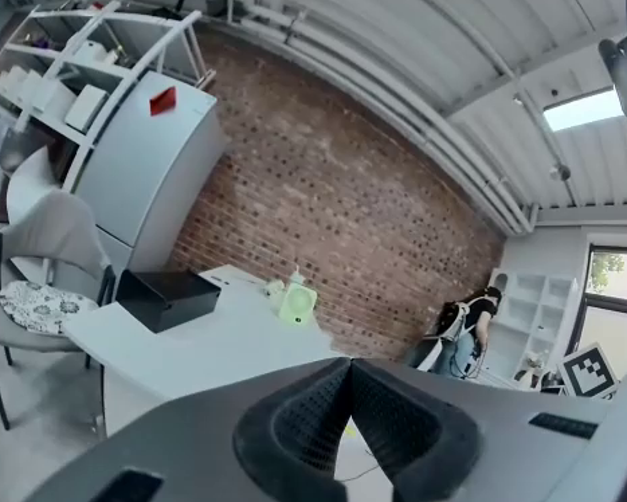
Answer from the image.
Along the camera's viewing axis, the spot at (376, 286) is 179.0cm out.
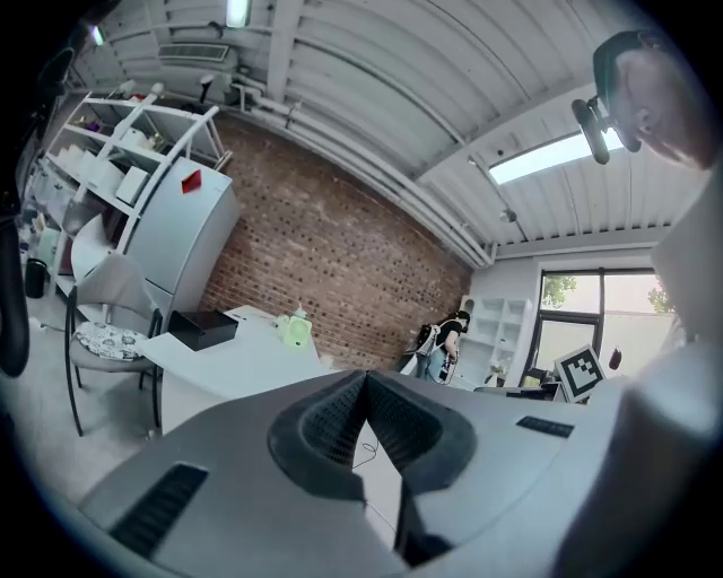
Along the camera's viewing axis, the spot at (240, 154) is 133.8cm out.
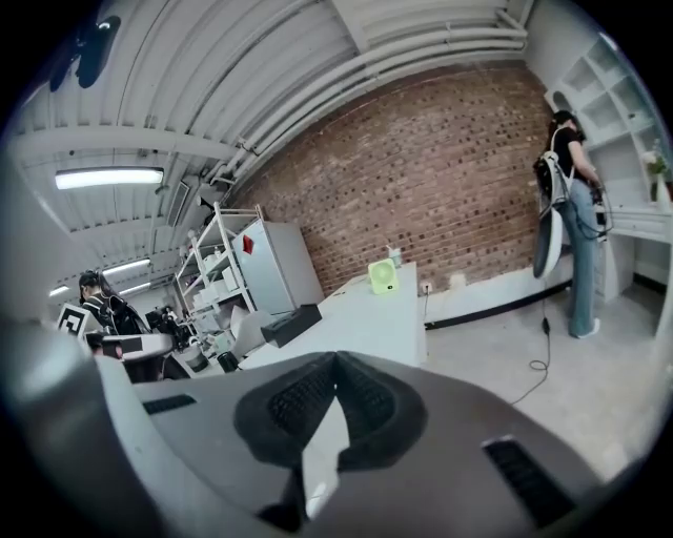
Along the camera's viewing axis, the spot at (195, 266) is 267.0cm out.
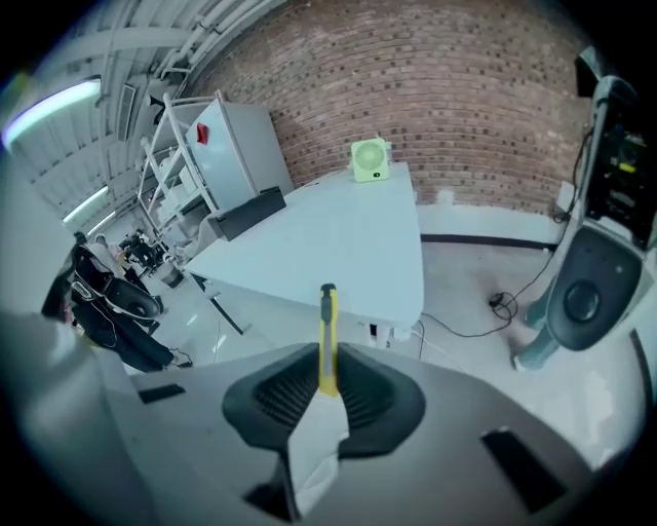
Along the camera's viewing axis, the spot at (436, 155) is 90.4cm out.
